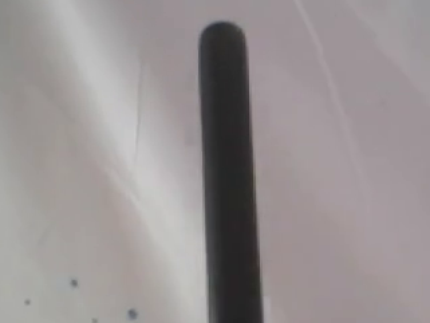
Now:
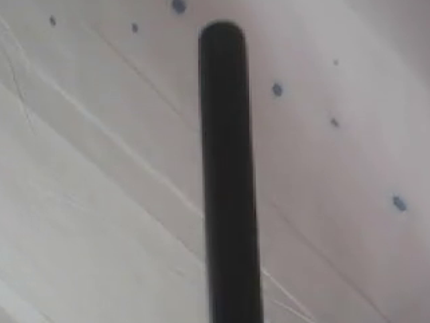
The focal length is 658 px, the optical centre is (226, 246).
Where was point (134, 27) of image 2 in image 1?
[91, 319]
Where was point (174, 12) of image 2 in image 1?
[126, 318]
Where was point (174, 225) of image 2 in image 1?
out of view
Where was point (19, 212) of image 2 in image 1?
out of view
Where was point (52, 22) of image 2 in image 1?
[23, 301]
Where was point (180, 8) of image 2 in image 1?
[131, 317]
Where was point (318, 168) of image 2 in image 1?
out of view
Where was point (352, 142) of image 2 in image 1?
out of view
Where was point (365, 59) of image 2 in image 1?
out of view
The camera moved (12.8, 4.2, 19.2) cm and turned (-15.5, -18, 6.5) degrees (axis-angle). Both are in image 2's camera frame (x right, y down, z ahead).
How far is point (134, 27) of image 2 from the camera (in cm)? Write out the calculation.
In image 1: (91, 319)
Lens distortion: small
Without the rotation = (91, 319) rotated by (15.5, 18, -6.5) degrees = (299, 142)
Disparity in x = 299 − 134 = 165 px
Pixels from centre = 299 − 226 = 73 px
Depth = (focal length × move right − pixels from centre × move ahead) / disparity = (658 × 12.8 − 73 × 19.2) / 165 = (8422.4 − 1401.6) / 165 = 7020.8 / 165 = 42.6 cm
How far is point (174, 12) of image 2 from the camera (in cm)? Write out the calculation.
In image 1: (126, 318)
Lens distortion: small
Without the rotation = (126, 318) rotated by (15.5, 18, -6.5) degrees = (334, 137)
Disparity in x = 334 − 174 = 160 px
Pixels from centre = 334 − 226 = 108 px
Depth = (focal length × move right − pixels from centre × move ahead) / disparity = (658 × 12.8 − 108 × 19.2) / 160 = (8422.4 − 2073.6) / 160 = 6348.8 / 160 = 39.7 cm
